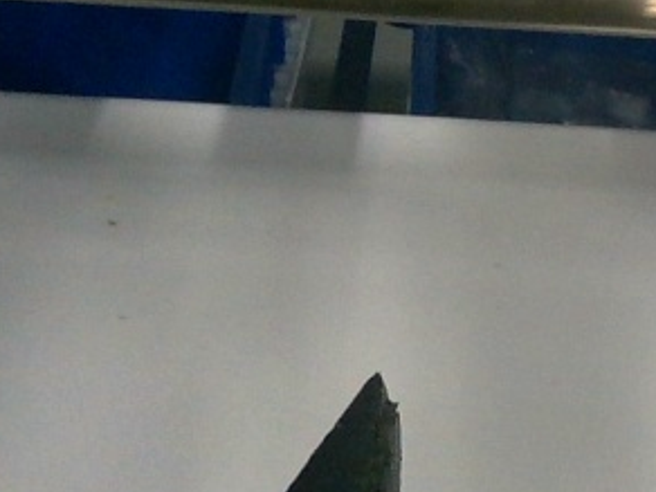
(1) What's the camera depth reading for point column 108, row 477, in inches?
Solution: 11.3 inches
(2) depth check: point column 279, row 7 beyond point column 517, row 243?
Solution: no
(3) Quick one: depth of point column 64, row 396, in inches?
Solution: 12.0 inches
